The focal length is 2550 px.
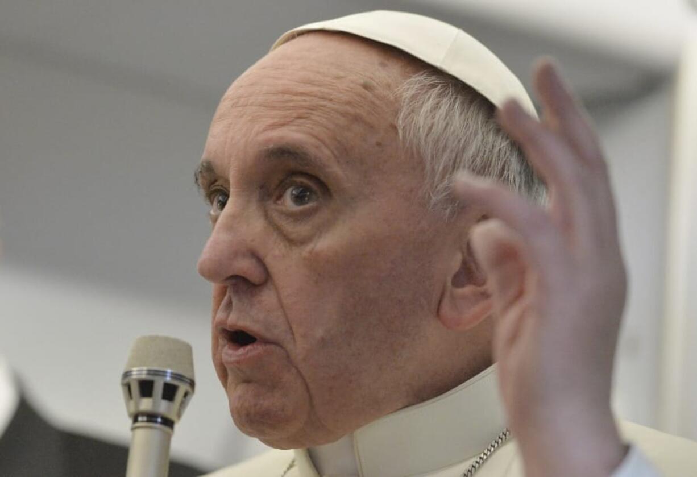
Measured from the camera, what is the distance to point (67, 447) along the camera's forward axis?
837 centimetres

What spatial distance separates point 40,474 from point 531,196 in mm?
3121

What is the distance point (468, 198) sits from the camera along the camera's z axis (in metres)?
2.87

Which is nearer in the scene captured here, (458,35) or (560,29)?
(458,35)

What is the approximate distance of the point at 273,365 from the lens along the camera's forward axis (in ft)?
14.4

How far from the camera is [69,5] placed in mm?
8797

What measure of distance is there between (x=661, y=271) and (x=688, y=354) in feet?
1.89

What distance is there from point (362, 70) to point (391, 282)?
48 centimetres

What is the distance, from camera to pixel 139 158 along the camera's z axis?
9.16m

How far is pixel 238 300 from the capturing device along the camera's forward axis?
443cm

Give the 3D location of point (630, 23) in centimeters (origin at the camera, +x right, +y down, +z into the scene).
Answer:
(95, -73, 862)

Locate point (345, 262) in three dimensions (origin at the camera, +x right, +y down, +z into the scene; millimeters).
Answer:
(-5, 42, 4434)

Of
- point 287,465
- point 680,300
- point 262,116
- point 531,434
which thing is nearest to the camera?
point 531,434

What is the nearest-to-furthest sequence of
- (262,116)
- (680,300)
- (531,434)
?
(531,434)
(262,116)
(680,300)

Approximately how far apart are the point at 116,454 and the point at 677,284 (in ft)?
6.29

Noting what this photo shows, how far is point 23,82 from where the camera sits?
29.7ft

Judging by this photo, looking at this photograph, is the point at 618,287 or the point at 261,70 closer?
the point at 618,287

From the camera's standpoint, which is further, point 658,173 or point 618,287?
point 658,173

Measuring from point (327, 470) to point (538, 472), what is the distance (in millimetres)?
2077

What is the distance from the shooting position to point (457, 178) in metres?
2.98

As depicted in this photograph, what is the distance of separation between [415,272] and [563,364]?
1.66m

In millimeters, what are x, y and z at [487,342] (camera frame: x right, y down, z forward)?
(259, 194, 4758)

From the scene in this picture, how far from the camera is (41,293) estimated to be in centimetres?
890
